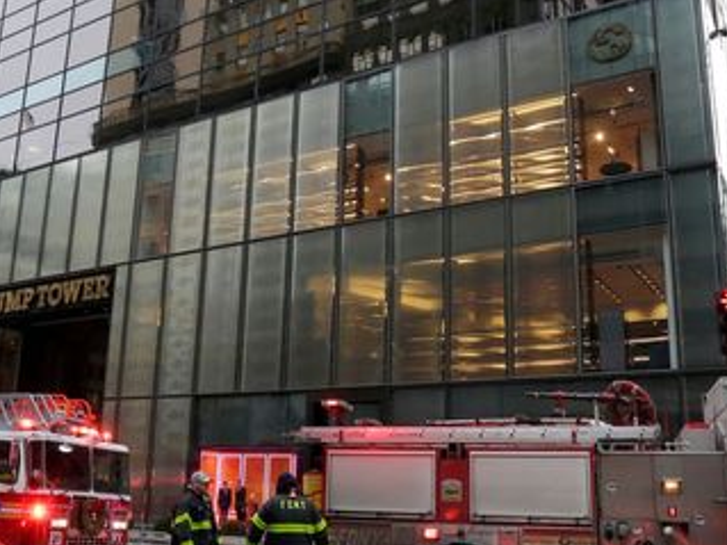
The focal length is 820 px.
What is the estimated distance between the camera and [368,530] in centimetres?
1059

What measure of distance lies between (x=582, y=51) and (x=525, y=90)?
1.51 meters

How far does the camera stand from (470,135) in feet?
73.8

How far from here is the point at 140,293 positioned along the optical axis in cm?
2535

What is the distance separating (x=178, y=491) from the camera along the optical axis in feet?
74.2

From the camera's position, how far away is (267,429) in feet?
71.6

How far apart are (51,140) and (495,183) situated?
17.0 metres

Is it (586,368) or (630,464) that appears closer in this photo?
(630,464)

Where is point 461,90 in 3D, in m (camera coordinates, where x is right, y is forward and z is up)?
(2.44, 23.18, 4.73)

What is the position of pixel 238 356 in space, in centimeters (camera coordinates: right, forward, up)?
(-356, 2295, -239)

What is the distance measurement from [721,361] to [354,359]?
8.18 metres

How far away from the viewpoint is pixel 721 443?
10.4 metres

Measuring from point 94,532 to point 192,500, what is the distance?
520 cm

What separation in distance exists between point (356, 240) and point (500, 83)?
535 centimetres

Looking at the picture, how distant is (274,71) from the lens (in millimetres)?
26565

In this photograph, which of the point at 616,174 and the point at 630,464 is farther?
the point at 616,174

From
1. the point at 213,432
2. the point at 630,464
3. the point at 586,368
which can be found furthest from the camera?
the point at 213,432

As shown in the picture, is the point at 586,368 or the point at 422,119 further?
the point at 422,119

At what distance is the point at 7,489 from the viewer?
12.6 m

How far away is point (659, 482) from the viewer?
10052 millimetres

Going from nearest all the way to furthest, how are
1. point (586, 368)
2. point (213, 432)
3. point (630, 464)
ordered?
point (630, 464) → point (586, 368) → point (213, 432)

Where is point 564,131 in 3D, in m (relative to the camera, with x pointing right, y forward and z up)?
(4.64, 21.28, 3.28)

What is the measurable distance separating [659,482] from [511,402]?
365 inches
